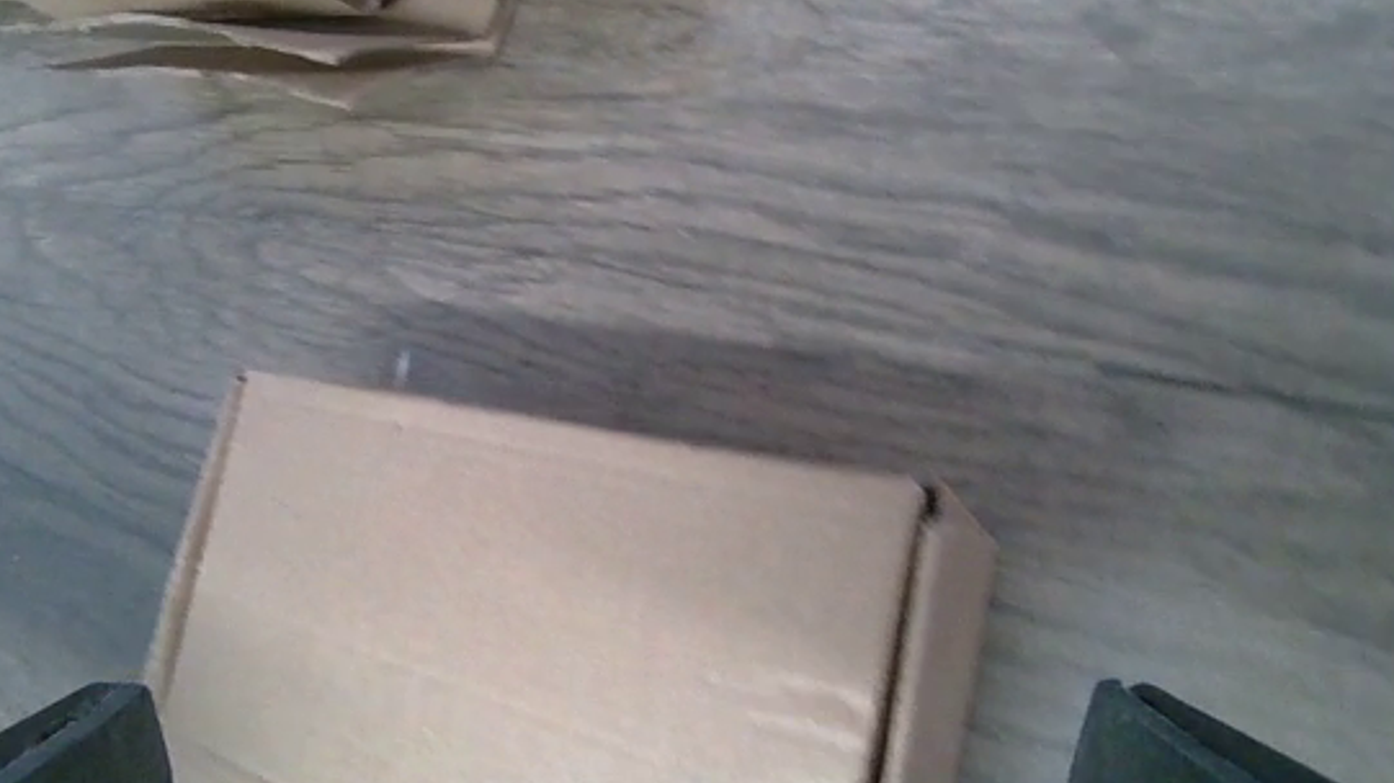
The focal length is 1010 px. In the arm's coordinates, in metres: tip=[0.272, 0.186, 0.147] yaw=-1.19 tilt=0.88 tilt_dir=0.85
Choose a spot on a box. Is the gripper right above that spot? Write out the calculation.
Box: pixel (547, 709)
Going straight down, the gripper lands at: (859, 730)
Error right in the image ≈ -0.060 m
Error up in the image ≈ 0.004 m
Image right, in the arm's axes = (cos(yaw), sin(yaw)) = (cos(-1.19), sin(-1.19)) = (0.372, -0.928)
Image up, in the arm's axes = (-sin(yaw), cos(yaw)) = (0.928, 0.372)
Move = error right × image right + error up × image up = -0.060 × (0.372, -0.928) + 0.004 × (0.928, 0.372) = (-0.019, 0.057) m
Target = tip + move = (0.272, 0.186) + (-0.019, 0.057) = (0.253, 0.243) m
Length of the move = √((-0.019)² + 0.057²) = 0.060 m
Lined up (within 0.02 m)? 0.060 ≥ 0.02, so no
